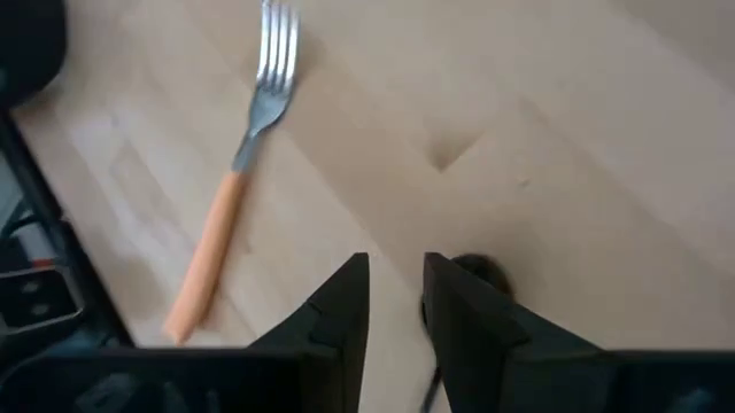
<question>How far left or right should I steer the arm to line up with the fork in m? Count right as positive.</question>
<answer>-0.06</answer>
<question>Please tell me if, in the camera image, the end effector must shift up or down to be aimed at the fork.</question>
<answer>up</answer>
